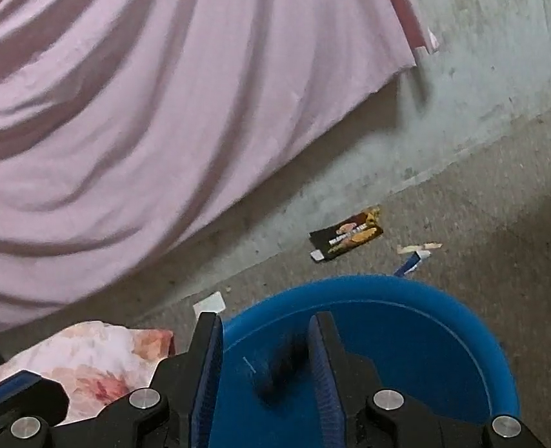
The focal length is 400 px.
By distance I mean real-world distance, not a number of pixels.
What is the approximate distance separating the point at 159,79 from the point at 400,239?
0.77m

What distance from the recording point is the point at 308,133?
40.48 inches

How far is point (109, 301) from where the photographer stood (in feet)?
3.96

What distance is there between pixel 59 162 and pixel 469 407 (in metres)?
1.06

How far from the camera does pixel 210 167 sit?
100.0 cm

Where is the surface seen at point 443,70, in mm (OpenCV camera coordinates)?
(530, -478, 1098)

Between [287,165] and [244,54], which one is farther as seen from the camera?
[287,165]

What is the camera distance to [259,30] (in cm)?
90.3

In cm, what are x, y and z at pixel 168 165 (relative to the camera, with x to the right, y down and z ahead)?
(-27.5, -15.1, 99.2)

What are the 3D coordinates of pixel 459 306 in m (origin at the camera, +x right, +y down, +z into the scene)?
(0.121, 0.054, 0.237)

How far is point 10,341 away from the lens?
1.18m

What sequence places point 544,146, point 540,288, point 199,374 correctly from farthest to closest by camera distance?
point 544,146
point 540,288
point 199,374

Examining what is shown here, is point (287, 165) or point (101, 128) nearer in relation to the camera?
point (101, 128)

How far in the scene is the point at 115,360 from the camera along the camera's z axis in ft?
1.14

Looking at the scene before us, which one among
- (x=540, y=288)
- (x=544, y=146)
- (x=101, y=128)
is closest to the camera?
(x=540, y=288)

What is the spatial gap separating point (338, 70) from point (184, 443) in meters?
1.02

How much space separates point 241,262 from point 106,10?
0.84m

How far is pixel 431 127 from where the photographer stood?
46.20 inches

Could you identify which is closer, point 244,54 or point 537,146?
point 244,54

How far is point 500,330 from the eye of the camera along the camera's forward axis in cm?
68.3

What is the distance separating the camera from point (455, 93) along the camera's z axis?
113.9 cm

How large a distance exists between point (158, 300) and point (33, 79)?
781 millimetres

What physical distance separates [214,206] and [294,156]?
25.2 centimetres
